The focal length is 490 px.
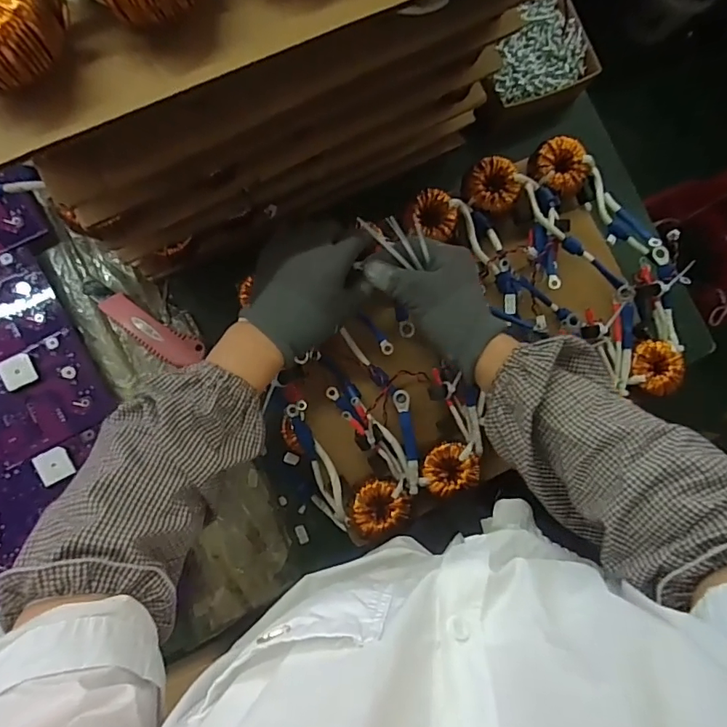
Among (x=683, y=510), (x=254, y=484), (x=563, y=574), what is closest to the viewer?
(x=563, y=574)

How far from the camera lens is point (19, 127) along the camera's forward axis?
0.27 metres

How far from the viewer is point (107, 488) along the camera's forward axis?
0.32 metres

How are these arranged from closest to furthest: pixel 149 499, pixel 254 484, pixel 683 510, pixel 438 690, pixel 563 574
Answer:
pixel 438 690 → pixel 563 574 → pixel 683 510 → pixel 149 499 → pixel 254 484

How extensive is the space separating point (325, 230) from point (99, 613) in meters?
0.33

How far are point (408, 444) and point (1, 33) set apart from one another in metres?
0.41

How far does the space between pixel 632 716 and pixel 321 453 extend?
1.095ft

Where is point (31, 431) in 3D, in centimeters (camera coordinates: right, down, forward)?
(-33.7, 6.9, 50.2)

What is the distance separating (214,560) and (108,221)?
1.181 ft

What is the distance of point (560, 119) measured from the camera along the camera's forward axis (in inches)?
24.98

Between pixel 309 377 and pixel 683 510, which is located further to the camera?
pixel 309 377

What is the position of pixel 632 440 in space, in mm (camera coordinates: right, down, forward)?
(174, 50, 320)

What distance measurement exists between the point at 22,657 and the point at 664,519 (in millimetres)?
370

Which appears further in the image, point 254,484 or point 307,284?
point 254,484

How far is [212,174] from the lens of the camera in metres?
0.39

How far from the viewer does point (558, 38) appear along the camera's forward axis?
1.897 feet

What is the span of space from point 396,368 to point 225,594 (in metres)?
0.31

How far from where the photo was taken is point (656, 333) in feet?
1.81

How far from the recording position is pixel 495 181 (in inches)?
20.63

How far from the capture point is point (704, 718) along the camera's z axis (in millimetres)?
181

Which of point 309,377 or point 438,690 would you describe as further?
point 309,377

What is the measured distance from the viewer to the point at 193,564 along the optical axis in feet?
1.77

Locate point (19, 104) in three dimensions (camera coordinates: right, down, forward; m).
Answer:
(-0.185, -0.140, 0.266)
